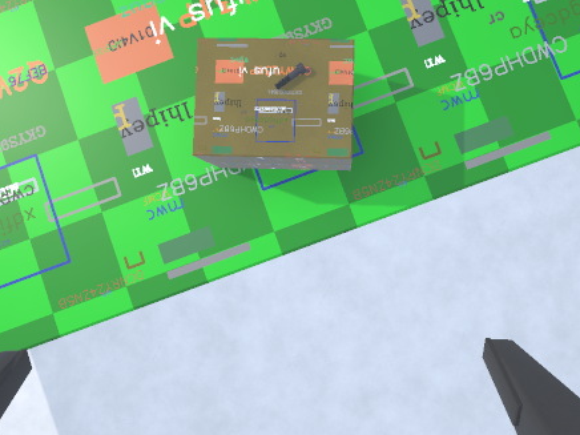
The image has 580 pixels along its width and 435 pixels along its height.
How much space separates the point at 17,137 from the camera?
38.4 cm

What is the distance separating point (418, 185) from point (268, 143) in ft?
0.382

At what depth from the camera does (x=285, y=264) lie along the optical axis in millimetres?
1064

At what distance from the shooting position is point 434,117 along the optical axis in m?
0.355

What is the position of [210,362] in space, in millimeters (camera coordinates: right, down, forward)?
(-154, 284, 1076)

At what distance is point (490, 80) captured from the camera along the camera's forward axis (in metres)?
0.351

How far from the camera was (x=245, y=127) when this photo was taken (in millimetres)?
299

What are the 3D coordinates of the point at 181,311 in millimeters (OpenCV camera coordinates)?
(-214, 186, 1083)

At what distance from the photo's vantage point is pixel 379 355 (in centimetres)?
104.4

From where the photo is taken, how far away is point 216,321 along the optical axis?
1076 millimetres

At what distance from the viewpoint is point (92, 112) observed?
37.8 centimetres
